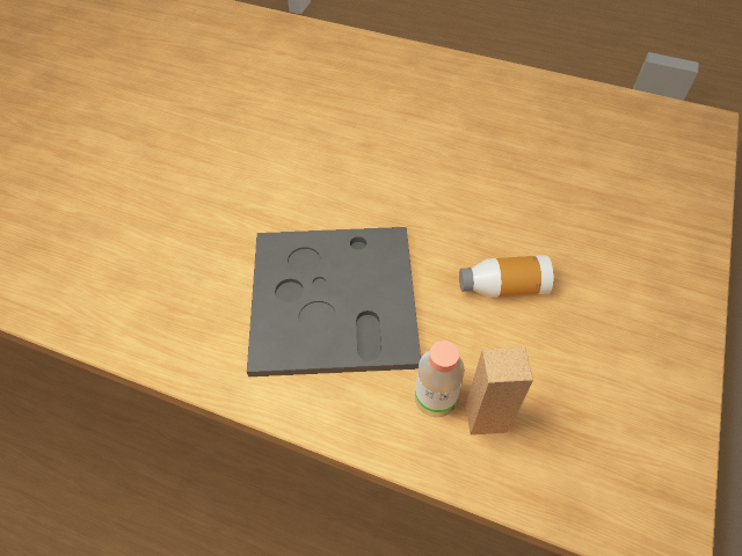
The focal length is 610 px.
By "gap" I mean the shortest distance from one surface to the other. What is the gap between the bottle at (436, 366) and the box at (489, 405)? 0.010 m
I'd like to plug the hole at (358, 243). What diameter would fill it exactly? 0.023 m
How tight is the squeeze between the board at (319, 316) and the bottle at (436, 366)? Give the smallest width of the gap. 0.016 m
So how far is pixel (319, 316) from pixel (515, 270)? 0.252 m
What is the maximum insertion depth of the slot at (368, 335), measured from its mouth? 0.010 m
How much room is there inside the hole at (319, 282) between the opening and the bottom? 0.004 m
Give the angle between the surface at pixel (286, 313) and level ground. 0 deg
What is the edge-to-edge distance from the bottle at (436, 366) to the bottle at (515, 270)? 0.117 m
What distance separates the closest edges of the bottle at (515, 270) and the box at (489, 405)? 0.136 m
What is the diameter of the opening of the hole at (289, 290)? 0.037 m
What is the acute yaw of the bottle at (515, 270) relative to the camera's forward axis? 86 deg
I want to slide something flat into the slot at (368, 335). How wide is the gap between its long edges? 0.029 m
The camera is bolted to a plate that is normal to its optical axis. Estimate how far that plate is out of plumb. 55 deg
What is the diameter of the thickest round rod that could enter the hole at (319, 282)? 0.018 m
